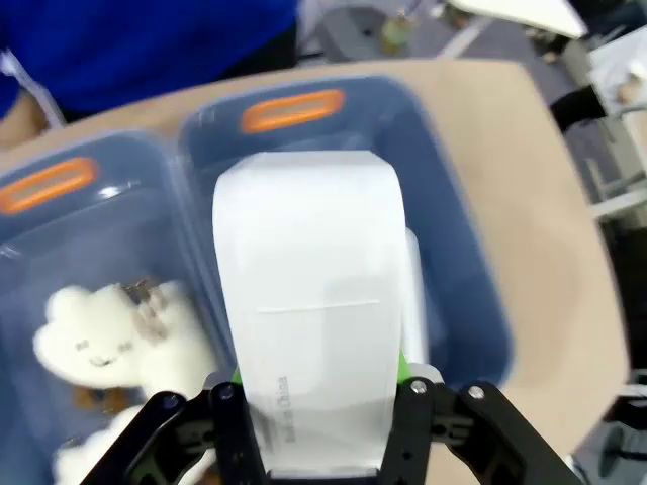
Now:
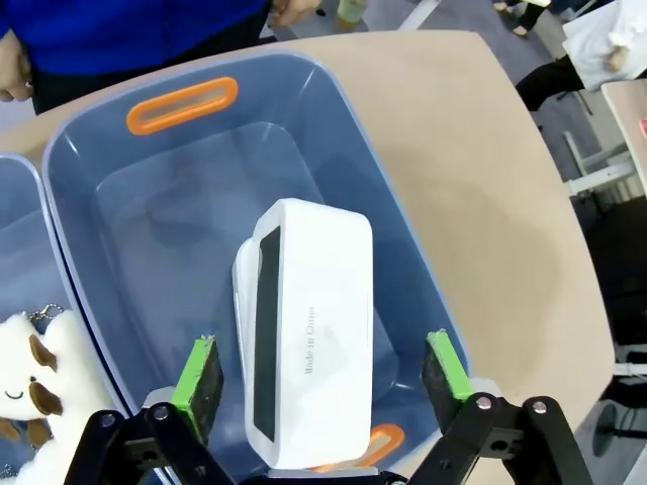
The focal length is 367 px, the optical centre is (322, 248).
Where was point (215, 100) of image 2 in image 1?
[317, 109]
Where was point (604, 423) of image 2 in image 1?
[611, 446]
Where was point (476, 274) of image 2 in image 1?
[514, 279]
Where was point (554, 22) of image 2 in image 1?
[580, 51]
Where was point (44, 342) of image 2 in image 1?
[142, 308]
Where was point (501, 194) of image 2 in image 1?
[537, 211]
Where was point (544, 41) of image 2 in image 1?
[569, 69]
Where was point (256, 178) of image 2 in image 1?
hidden
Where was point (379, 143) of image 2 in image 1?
hidden
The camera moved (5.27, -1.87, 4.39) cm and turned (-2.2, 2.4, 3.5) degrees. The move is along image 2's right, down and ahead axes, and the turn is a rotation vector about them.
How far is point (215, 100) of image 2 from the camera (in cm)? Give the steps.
Same point in image 1: (317, 109)
Lens distortion: too large to triangulate
Depth by eye ~ 24.4 cm
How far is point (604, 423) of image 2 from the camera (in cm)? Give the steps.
Same point in image 1: (611, 446)
Lens distortion: too large to triangulate
Depth by eye ~ 156.8 cm
